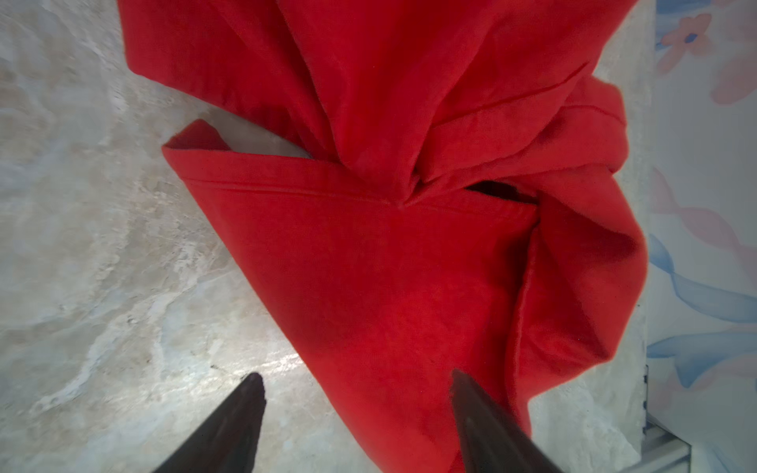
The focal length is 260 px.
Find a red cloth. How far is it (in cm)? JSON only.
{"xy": [411, 276], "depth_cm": 15.7}
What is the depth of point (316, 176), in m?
0.127
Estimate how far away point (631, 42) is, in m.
0.232
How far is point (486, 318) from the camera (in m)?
0.172
